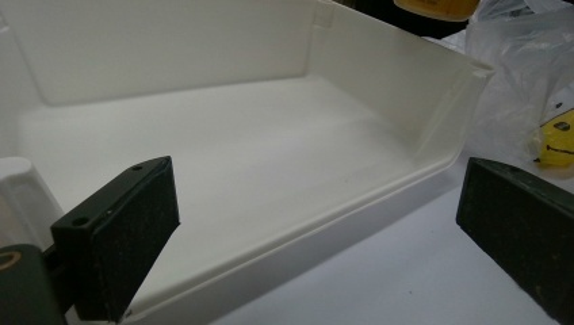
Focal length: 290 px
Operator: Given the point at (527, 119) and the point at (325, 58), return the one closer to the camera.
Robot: point at (527, 119)
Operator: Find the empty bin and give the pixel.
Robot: (366, 75)
